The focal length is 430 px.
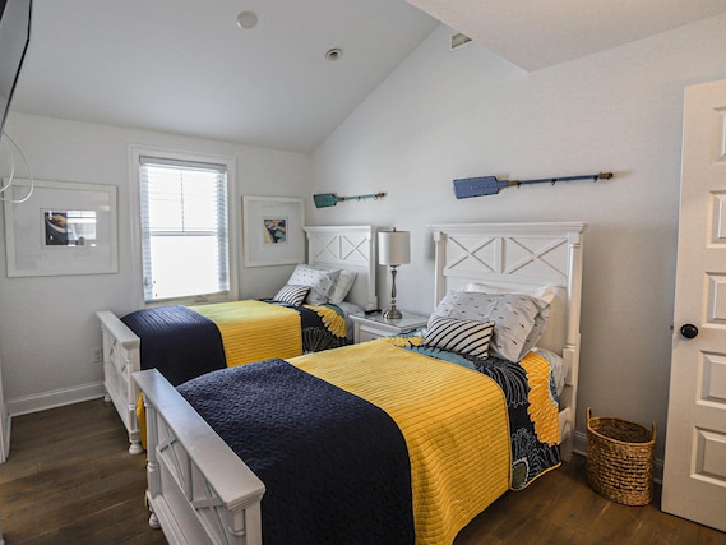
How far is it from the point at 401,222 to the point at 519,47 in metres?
1.68

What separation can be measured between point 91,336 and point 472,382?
10.6 feet

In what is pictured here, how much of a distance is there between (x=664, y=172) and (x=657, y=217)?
0.24 m

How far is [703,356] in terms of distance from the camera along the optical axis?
2.01 meters

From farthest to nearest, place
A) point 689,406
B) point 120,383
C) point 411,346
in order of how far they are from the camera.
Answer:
point 120,383 → point 411,346 → point 689,406

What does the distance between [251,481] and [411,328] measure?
217 cm

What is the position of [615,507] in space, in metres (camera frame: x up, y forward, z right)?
(-1.19, 2.17, 1.28)

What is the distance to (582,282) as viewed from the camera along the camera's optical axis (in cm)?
267

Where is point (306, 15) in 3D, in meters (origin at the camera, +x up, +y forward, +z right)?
(1.80, 3.03, -0.39)

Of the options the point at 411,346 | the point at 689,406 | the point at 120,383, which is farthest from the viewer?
the point at 120,383

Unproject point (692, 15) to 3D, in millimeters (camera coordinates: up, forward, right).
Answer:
(1274, 2132, 1637)

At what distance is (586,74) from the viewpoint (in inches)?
102

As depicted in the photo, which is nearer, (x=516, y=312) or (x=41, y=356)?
(x=516, y=312)

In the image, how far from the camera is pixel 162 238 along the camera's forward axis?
399 centimetres

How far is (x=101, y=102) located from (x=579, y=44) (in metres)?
3.38

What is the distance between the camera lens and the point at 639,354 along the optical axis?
248 centimetres

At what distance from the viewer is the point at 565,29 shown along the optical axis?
228 centimetres

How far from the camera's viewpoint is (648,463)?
2.16 m

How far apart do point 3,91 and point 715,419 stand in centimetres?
289

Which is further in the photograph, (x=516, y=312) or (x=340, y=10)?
(x=340, y=10)

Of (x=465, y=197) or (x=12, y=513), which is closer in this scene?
(x=12, y=513)

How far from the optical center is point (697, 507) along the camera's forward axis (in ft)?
6.69

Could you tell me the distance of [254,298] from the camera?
15.0 feet
